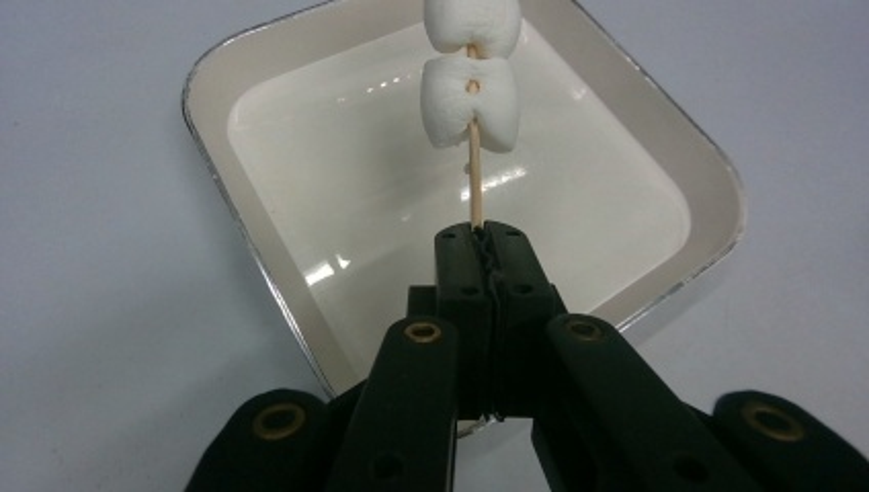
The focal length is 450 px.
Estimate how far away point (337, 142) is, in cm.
16.1
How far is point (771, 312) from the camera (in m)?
0.153
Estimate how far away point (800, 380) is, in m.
0.144
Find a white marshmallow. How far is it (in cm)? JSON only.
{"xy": [451, 105], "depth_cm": 9.3}
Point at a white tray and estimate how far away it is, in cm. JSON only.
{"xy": [613, 183], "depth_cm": 16.5}
